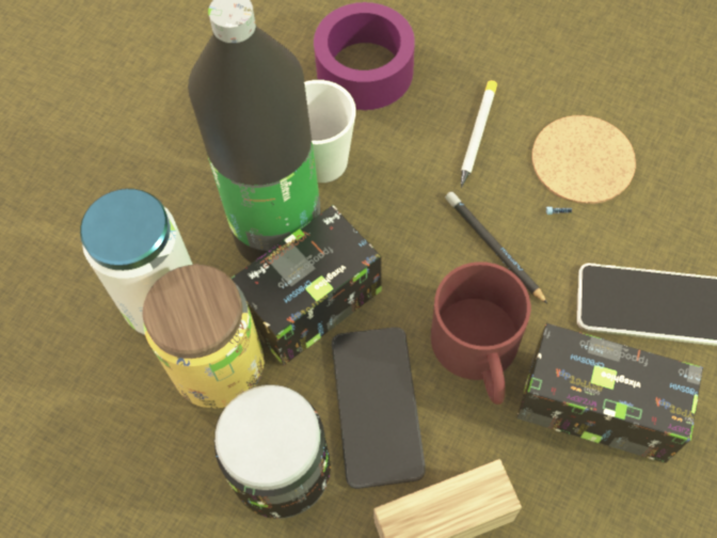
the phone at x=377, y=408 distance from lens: 82 centimeters.
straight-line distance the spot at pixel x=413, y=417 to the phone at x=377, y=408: 3 centimeters.
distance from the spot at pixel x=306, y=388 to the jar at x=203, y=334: 15 centimeters.
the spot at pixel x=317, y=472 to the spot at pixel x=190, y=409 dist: 16 centimeters.
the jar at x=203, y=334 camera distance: 72 centimeters.
